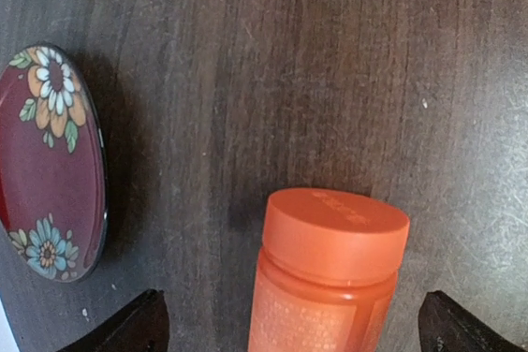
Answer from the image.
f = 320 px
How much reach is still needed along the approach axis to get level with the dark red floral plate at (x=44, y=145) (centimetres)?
8.7 centimetres

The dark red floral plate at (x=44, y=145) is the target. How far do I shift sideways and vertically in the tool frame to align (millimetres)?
left by 165 millimetres / up by 22 millimetres

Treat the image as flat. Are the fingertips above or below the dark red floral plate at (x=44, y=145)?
below

